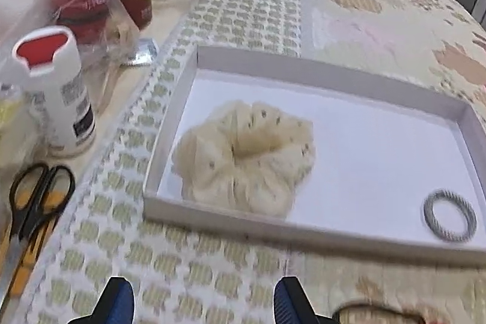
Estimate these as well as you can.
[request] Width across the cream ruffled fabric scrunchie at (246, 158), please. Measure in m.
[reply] approximately 0.110 metres
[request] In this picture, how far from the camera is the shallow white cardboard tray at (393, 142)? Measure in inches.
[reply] approximately 13.5 inches
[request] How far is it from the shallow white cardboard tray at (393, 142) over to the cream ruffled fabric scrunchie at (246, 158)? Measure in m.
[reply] approximately 0.172 metres
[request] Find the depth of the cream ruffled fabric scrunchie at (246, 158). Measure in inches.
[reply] approximately 11.4 inches
